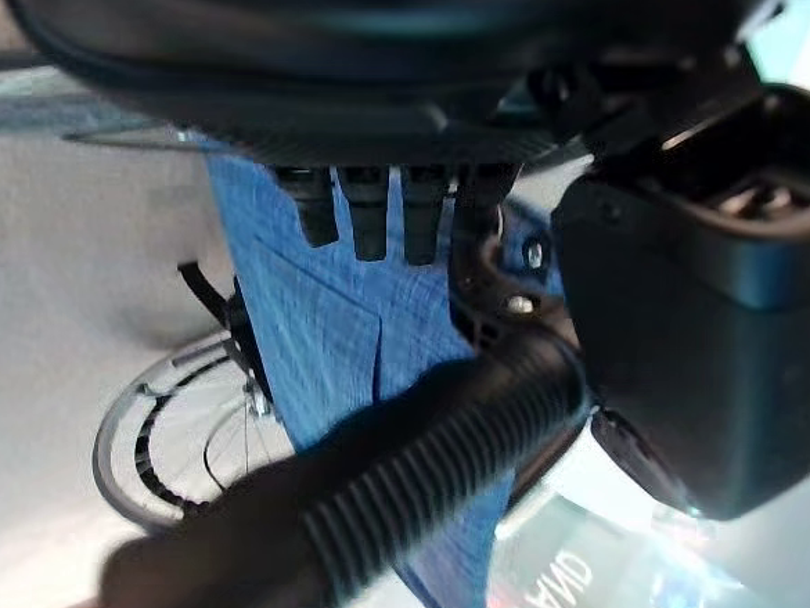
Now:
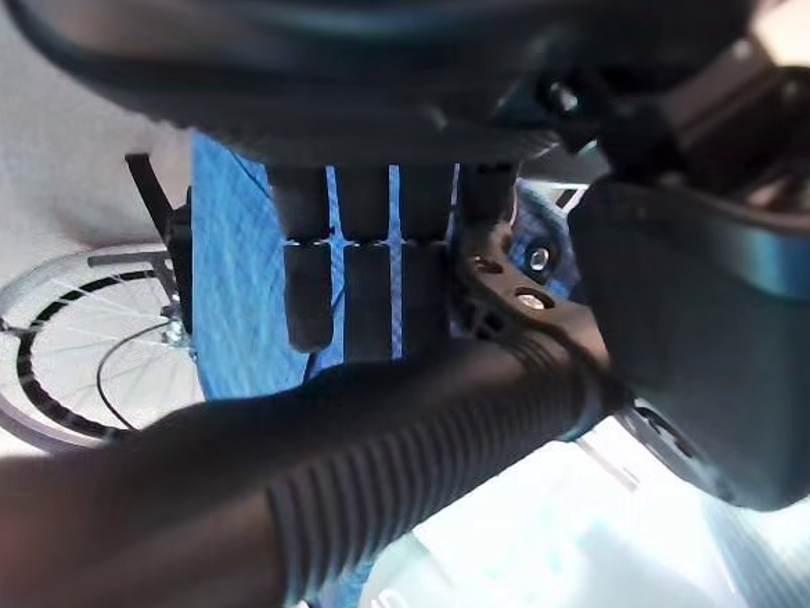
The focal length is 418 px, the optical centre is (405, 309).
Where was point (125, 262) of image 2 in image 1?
[203, 356]
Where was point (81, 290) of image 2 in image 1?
[174, 388]
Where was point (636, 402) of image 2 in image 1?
on the gripper
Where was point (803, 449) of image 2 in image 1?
on the gripper
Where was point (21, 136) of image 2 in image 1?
[90, 275]
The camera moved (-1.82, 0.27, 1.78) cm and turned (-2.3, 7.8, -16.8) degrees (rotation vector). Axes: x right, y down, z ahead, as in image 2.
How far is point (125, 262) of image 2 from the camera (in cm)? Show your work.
Same point in image 1: (203, 356)
Lens distortion: small
With the camera's turn undone = (203, 356) rotated by (2.3, -7.8, 16.8) degrees = (125, 269)
Shift in y = 269 - 262 = 7 px, too small to triangulate
Depth ~ 74.0 cm
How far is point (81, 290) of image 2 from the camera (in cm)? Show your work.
Same point in image 1: (174, 388)
Lens distortion: small
With the camera's turn undone = (174, 388) rotated by (2.3, -7.8, 16.8) degrees = (83, 293)
Shift in y = 293 - 290 = 3 px, too small to triangulate
Depth ~ 68.5 cm
